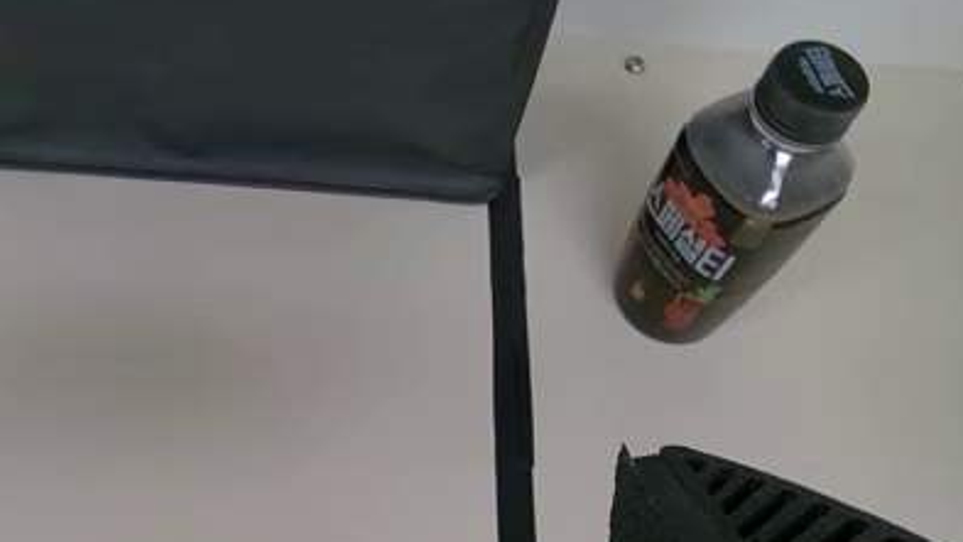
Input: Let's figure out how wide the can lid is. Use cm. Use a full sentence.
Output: From the image, the width of the can lid is estimated at 3.8 centimetres.
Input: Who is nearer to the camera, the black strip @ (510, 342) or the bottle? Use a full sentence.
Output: Between the black strip @ (510, 342) and the bottle, the one that comes first in depth is the bottle.
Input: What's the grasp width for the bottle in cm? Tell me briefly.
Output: The bottle is approximately 7.0 centimetres in width.
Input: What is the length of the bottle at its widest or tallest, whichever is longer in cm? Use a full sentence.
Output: The real-world length of the bottle comes to approximately 16.4 centimetres.
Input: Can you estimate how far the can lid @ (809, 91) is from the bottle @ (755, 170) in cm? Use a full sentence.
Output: A string stretched from the bottle @ (755, 170) to the can lid @ (809, 91) would measure 3.7 centimetres.
